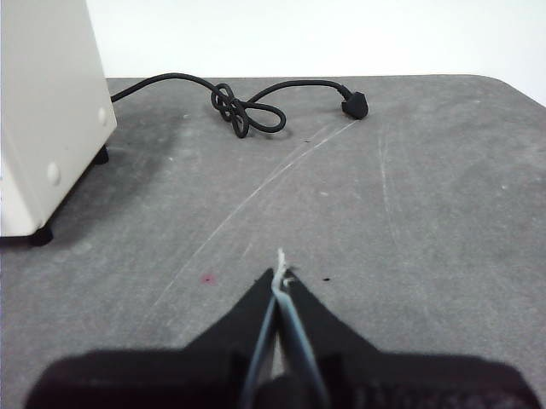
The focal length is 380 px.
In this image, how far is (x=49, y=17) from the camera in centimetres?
30.6

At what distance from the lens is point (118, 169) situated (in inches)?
16.71

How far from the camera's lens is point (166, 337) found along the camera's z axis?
9.64 inches

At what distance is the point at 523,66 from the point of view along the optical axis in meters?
0.707

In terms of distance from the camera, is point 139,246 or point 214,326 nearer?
point 214,326

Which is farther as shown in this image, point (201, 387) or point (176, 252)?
point (176, 252)

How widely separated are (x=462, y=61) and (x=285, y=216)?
1.812 feet

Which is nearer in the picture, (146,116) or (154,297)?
(154,297)

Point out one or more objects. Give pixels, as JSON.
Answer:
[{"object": "black cord", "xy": [242, 107]}]

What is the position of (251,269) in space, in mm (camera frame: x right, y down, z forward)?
(-22, 51, 295)

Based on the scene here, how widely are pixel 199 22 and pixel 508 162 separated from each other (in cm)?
52.8

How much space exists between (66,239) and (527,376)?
1.136 ft

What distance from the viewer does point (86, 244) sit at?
0.320 meters

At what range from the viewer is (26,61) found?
0.275 m

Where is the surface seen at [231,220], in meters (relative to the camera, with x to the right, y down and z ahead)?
(-0.044, 0.015, 0.348)

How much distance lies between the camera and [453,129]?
0.514 metres

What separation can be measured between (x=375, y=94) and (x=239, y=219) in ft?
1.299

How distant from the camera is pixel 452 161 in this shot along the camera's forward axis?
440 millimetres
